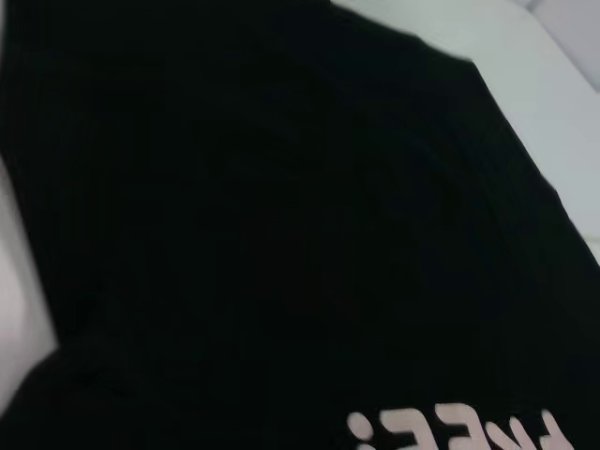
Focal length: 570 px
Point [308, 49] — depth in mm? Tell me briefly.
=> Close to 495 millimeters.
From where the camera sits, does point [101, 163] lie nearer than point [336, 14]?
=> yes
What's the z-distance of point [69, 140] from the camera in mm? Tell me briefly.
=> It's about 302 millimeters away.
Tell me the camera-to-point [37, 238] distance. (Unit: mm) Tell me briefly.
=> That's 258 millimeters.
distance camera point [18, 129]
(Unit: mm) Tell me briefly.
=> 289 millimeters, roughly.
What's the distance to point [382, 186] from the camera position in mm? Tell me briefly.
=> 426 millimeters or so.
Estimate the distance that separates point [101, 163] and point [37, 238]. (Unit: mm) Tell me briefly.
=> Looks like 61 millimeters.
